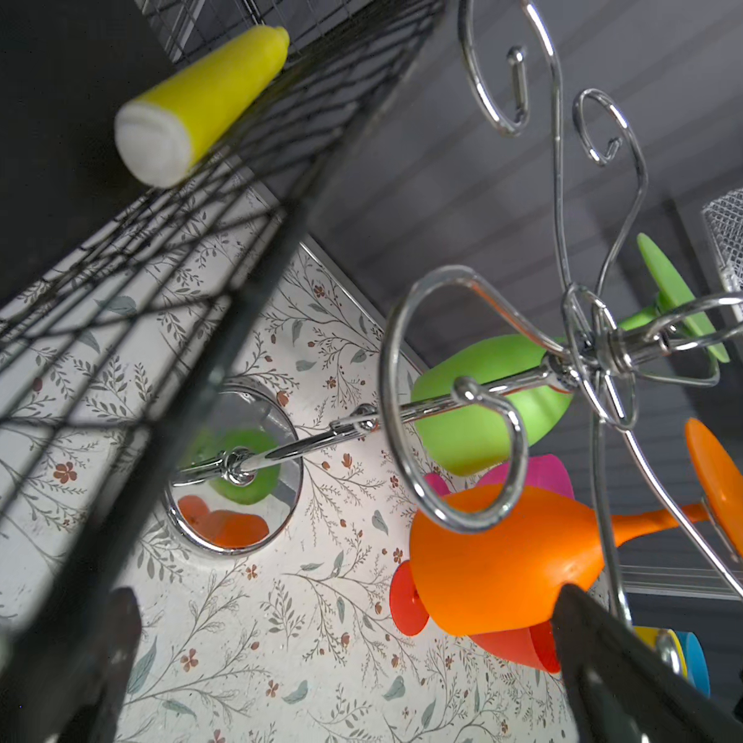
Euclidean distance, fingertips → the rack at x=587, y=360? (Unit: millimetres) -> ~128mm
